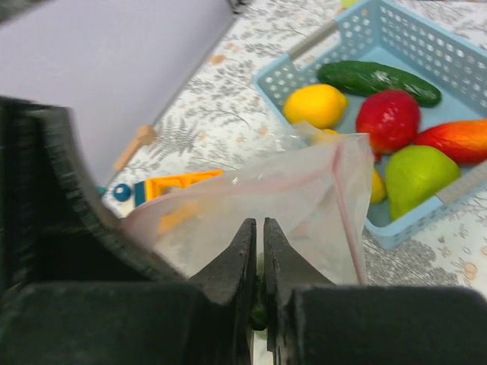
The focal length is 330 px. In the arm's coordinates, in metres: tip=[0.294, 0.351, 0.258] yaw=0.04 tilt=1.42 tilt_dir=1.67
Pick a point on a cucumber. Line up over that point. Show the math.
Cucumber: pixel (378, 78)
Spot straight below the gripper: (356, 315)
Gap right in the image ~ 0.077 m
Gap up in the image ~ 0.280 m
Image right, in the arm's axes = (cos(yaw), sin(yaw)) = (cos(0.04), sin(0.04)) = (0.999, 0.040)
Image up, in the arm's axes = (-sin(yaw), cos(yaw)) = (-0.040, 0.999)
Move = gap right * image right + gap up * image up = 0.077 * (0.999, 0.040) + 0.280 * (-0.040, 0.999) = (0.066, 0.283) m
New position = tip + move = (0.294, 0.351) + (0.066, 0.283) = (0.360, 0.634) m
Distance to move = sqrt(0.066**2 + 0.283**2) = 0.291 m
Lined up before the move (within 0.02 m)? 0.291 >= 0.02, so no
